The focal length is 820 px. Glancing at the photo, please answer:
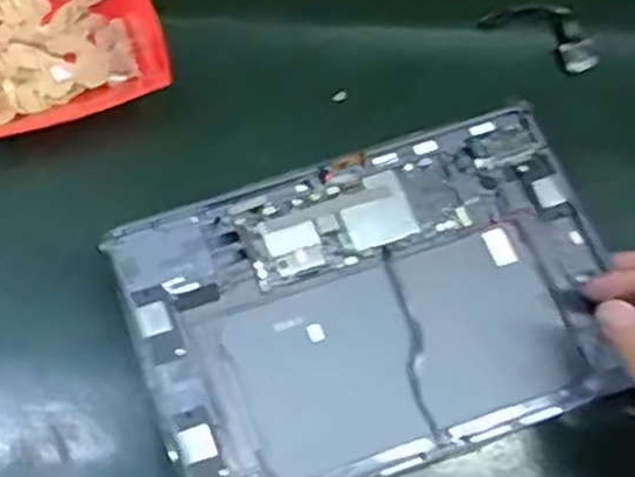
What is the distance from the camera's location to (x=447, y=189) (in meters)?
0.476

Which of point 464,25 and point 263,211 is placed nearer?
point 263,211

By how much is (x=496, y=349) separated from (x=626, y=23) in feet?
0.707

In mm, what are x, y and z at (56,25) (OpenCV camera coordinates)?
(-162, -133, 490)

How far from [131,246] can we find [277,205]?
0.085m

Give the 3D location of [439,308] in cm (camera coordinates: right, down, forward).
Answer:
(6.2, 3.7, 45.2)

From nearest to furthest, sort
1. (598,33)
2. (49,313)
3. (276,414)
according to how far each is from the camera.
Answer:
(276,414), (49,313), (598,33)

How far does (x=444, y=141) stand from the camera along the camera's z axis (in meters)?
0.486

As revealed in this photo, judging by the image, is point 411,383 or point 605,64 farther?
point 605,64

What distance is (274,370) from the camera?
16.78 inches

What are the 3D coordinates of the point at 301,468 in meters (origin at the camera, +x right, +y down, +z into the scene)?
(-0.009, 0.114, 0.410)

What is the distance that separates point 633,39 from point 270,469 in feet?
1.091

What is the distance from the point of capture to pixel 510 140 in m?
0.488

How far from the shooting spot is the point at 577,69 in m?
0.536

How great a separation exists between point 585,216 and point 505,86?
0.103 meters

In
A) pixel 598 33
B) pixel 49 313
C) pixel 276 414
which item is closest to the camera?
pixel 276 414

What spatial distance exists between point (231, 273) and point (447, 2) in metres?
0.223

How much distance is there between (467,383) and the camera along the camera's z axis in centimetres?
44.2

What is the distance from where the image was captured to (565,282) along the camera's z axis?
1.528ft

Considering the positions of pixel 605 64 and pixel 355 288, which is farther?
pixel 605 64

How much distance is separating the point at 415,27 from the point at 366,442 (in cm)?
25.8

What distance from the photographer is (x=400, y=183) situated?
0.471 meters

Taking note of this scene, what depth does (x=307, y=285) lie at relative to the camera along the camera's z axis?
1.458 feet
